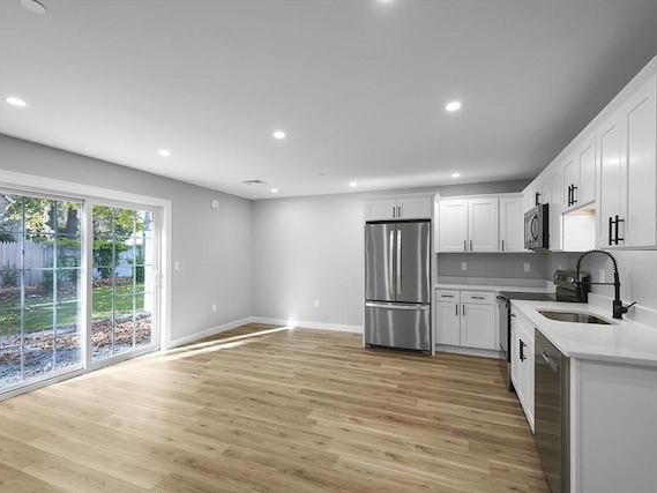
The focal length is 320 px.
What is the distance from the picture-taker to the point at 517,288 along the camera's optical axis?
484 cm

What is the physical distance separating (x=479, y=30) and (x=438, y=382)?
329 centimetres

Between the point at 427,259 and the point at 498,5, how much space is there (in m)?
3.51

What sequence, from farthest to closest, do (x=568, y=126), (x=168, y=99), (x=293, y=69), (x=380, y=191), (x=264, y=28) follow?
(x=380, y=191)
(x=568, y=126)
(x=168, y=99)
(x=293, y=69)
(x=264, y=28)

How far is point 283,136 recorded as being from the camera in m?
3.17

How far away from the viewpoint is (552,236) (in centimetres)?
314

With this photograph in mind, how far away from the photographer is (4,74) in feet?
6.63

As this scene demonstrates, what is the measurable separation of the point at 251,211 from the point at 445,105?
4.93m

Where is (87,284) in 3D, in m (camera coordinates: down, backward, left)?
(0.46, -3.79, 2.88)

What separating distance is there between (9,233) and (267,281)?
4.04 meters

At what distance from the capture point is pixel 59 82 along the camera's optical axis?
2.13 metres

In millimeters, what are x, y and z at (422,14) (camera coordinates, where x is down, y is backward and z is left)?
(-1108, -1556, -445)

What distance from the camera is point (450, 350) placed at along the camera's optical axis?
4.79m

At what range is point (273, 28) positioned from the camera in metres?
1.65

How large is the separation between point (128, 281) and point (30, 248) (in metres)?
1.20

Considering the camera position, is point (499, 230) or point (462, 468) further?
point (499, 230)

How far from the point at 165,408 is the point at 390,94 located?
3.32 metres

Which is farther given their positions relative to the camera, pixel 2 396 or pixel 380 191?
pixel 380 191

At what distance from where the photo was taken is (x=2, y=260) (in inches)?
123

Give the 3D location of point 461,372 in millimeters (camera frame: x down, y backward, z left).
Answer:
(1518, -3940, -1597)

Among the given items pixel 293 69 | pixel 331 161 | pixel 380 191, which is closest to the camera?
pixel 293 69

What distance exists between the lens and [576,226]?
283 centimetres

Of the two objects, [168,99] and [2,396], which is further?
[2,396]
